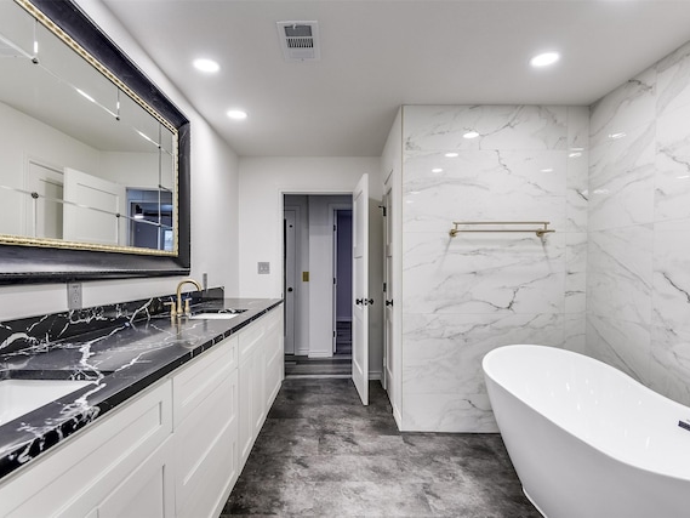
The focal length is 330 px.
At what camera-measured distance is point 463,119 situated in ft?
8.03

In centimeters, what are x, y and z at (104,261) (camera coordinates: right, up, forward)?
(-113, -1, 153)

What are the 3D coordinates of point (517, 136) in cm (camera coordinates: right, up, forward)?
(129, 92, 245)

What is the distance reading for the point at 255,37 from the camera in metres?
1.67

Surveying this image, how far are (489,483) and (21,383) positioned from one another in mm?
2243

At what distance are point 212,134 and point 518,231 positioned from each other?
102 inches

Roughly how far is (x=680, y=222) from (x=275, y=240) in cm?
307

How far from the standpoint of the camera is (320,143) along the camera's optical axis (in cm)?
317

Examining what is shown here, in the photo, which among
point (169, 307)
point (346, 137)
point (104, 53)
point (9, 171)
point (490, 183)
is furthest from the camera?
point (346, 137)

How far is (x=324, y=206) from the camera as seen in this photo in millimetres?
4280

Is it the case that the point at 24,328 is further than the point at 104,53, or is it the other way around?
the point at 104,53

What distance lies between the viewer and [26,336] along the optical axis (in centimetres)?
115

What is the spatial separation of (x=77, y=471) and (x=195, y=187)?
6.79ft

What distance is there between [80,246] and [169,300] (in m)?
0.76

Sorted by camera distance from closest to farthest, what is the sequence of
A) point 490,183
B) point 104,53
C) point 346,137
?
point 104,53 → point 490,183 → point 346,137

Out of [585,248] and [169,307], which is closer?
[169,307]

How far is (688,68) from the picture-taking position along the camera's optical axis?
1.73m

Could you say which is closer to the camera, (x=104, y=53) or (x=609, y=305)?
(x=104, y=53)

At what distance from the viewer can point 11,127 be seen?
3.59 ft

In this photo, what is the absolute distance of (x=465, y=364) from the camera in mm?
2458

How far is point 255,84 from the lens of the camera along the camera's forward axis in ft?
6.97

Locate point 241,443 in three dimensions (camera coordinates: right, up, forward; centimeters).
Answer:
(-59, -105, 186)

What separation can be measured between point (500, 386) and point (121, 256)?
2.02 metres
